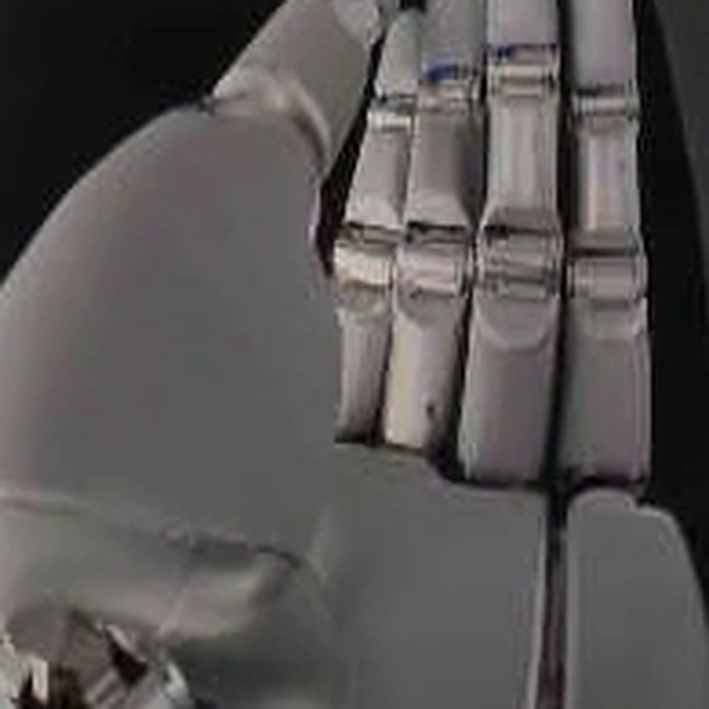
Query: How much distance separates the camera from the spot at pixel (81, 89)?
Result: 711 mm
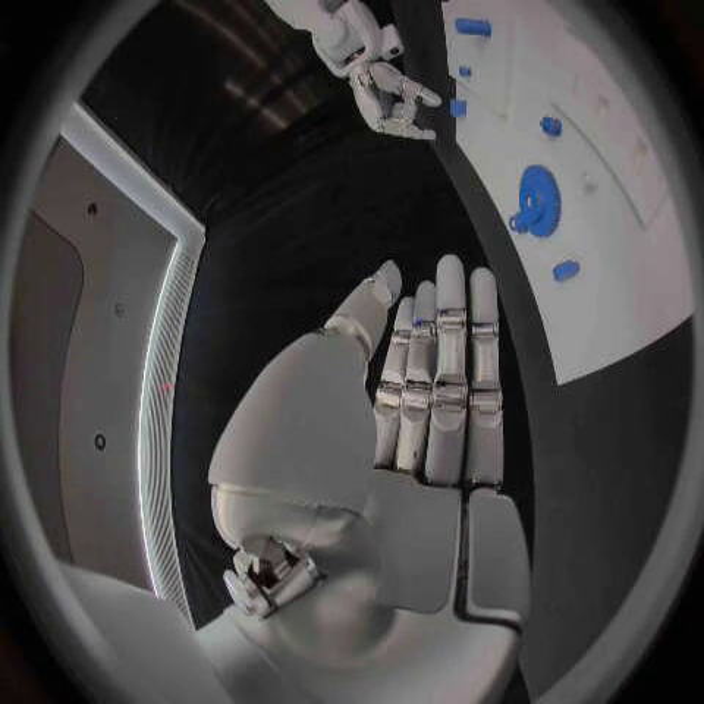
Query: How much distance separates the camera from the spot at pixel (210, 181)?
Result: 1109 mm
